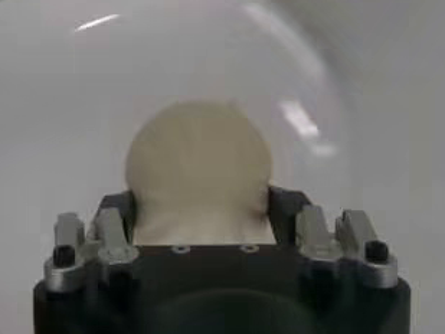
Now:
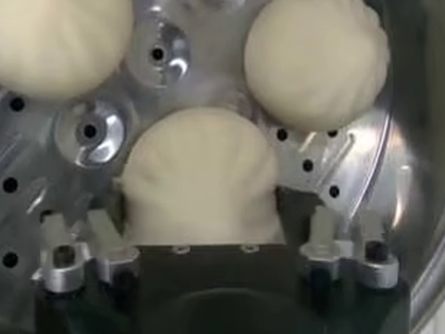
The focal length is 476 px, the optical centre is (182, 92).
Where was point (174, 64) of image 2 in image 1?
out of view
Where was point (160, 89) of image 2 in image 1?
out of view
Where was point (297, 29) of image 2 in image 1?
out of view
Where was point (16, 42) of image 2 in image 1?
out of view
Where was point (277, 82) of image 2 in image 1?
out of view
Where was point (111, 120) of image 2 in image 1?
out of view
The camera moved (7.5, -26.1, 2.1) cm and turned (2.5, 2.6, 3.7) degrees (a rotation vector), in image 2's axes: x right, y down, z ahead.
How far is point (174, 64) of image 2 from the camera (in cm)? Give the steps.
Same point in image 1: out of view, so can't triangulate
Estimated depth ≈ 24.1 cm
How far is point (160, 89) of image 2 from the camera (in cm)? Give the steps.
Same point in image 1: out of view, so can't triangulate
Estimated depth ≈ 23.9 cm
